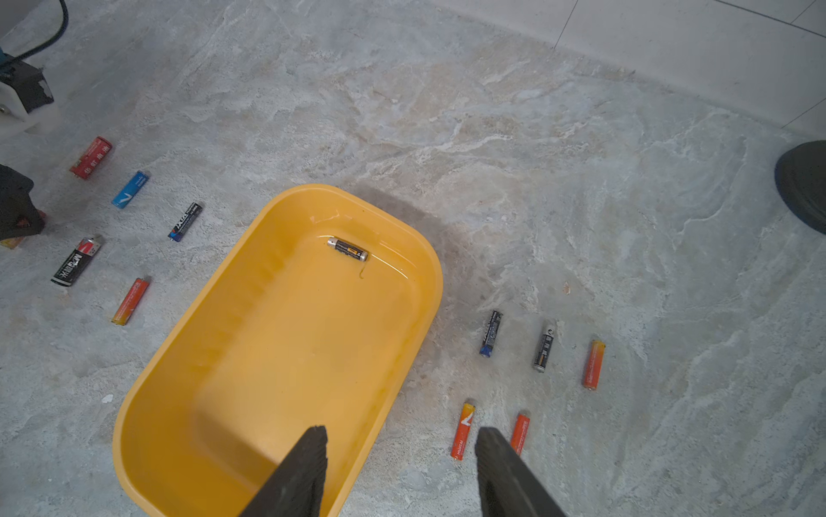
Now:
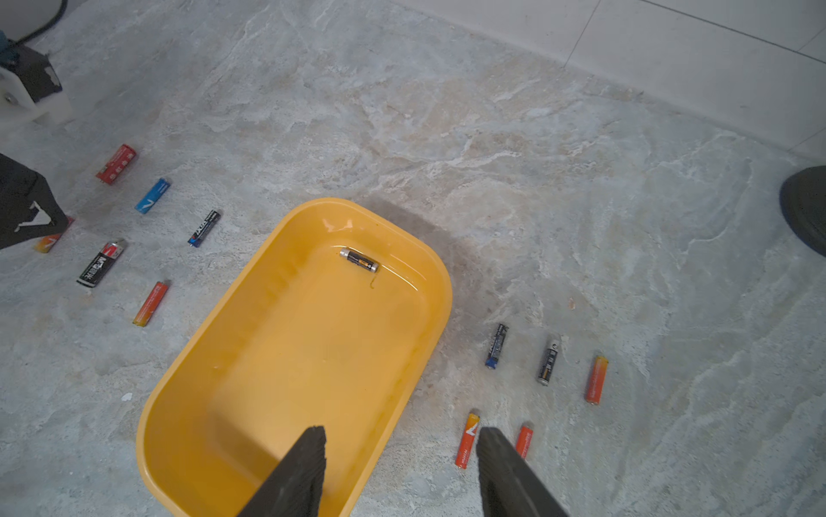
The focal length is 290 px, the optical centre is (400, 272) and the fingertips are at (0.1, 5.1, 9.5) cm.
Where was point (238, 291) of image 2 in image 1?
[218, 285]
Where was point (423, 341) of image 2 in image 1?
[414, 330]
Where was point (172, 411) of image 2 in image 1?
[152, 411]
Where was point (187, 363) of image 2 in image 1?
[166, 360]
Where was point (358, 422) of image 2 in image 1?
[350, 417]
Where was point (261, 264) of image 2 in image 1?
[243, 256]
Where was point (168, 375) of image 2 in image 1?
[145, 373]
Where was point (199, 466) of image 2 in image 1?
[184, 468]
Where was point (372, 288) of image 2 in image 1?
[362, 278]
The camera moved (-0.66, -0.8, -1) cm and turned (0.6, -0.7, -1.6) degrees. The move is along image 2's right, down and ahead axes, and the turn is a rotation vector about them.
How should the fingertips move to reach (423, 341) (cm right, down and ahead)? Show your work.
In image 1: (414, 330)
Lens distortion: small
Corrected for the turn = (414, 330) rotated by (-0.6, 0.7, 1.6) degrees = (416, 334)
Disparity in x = 416 − 423 = -7 px, too small to triangulate
Depth by eye ≈ 27.6 cm
Right of the camera ≈ 2.2 cm
Down from the camera ≈ 6.0 cm
Offset = (right, down, depth) − fingertips = (2.2, 6.0, 27.6) − (0.1, 5.1, 9.5) = (2.1, 0.9, 18.1) cm
Between the fingers? no
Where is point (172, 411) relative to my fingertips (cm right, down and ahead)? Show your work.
In image 1: (152, 411)
Lens distortion: small
Corrected for the turn = (152, 411) rotated by (-0.6, 0.7, 1.6) degrees = (153, 406)
Disparity in x = 153 − 172 = -19 px
Pixels from centre = 153 − 400 = -247 px
Depth = (focal length × move right − pixels from centre × move ahead) ÷ disparity = (290 × (-0.66) − (-247) × (-1)) ÷ (-19) = (-191.4 − 247) ÷ (-19) = -438.4 ÷ (-19) = 23.1 cm
Right of the camera ≈ -18.2 cm
Down from the camera ≈ 10.3 cm
Offset = (right, down, depth) − fingertips = (-18.2, 10.3, 23.1) − (0.1, 5.1, 9.5) = (-18.3, 5.2, 13.6) cm
Between the fingers? no
